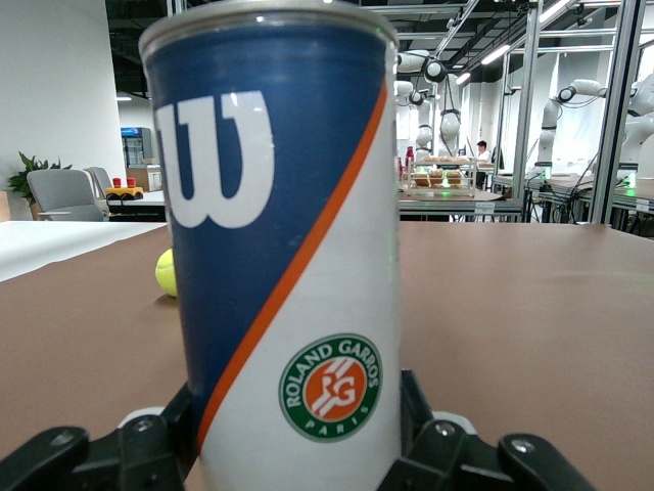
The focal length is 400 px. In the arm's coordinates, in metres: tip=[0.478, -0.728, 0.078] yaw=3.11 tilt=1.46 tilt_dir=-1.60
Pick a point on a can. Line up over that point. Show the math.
Can: at (271, 91)
Where the gripper would land: below the image
Offset right in the image ≈ -0.001 m
Offset up in the image ≈ -0.052 m (measured parallel to the ground, though from here the point appears above the landing spot)
Image right, in the arm's axes = (cos(yaw), sin(yaw)) = (cos(3.11), sin(3.11)) = (-1.000, 0.032)
Image up, in the arm's axes = (-sin(yaw), cos(yaw)) = (-0.032, -1.000)
Move = offset right · image right + offset up · image up = -0.001 · (-1.000, 0.032) + (-0.052) · (-0.032, -1.000) = (0.003, 0.052) m
Target = tip + move = (0.478, -0.728) + (0.003, 0.052) = (0.481, -0.676) m
Length of the move = √(0.003² + 0.052²) = 0.052 m
Lined up before moving (within 0.02 m)? 0.052 ≥ 0.02, so no
